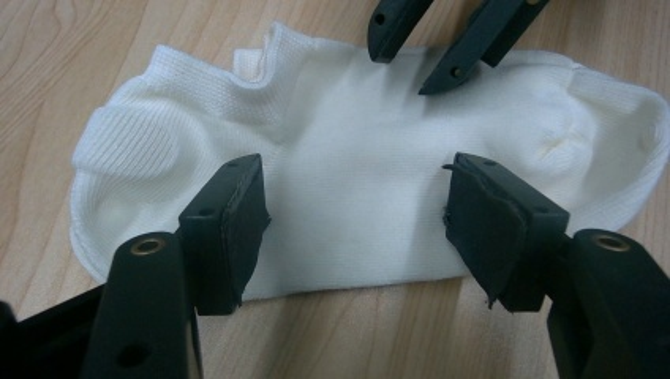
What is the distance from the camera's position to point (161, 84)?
9.1cm

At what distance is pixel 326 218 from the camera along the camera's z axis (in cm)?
9.8

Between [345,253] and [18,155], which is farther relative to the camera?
[18,155]

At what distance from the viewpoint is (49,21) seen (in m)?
0.140

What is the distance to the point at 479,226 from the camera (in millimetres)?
78

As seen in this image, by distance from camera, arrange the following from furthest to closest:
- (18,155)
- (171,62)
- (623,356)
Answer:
(18,155) → (171,62) → (623,356)

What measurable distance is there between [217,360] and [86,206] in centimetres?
5.5

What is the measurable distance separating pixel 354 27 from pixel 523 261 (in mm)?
110

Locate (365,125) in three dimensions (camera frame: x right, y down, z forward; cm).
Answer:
(0.9, -2.0, 10.7)

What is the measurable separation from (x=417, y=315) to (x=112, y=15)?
164 millimetres

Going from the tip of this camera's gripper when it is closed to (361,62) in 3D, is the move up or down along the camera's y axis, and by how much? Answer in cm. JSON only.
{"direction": "up", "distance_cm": 4.4}

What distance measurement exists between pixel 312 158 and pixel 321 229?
2.2cm

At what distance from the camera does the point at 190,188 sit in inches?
3.78

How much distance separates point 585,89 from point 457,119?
0.043 meters

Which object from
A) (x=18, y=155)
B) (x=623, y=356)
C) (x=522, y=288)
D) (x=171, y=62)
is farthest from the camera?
(x=18, y=155)

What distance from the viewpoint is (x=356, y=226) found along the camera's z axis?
3.83 inches

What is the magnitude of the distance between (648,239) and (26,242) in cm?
19.6

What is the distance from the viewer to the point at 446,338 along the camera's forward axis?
0.321 feet

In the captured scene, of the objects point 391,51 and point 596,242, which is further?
point 391,51

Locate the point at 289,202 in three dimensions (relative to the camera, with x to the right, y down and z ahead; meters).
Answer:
(-0.013, 0.004, 0.099)

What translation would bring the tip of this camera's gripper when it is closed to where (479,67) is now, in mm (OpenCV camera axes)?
(38, -43, 3)

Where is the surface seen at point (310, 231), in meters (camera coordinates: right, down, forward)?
(-0.007, 0.012, 0.097)

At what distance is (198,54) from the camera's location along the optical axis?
0.133 metres

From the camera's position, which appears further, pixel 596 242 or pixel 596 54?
pixel 596 54

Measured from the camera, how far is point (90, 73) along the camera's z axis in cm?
13.1

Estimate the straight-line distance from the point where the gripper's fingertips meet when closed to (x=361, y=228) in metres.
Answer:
0.017

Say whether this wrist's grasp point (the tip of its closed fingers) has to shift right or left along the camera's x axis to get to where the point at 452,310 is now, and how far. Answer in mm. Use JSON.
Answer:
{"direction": "right", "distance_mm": 25}
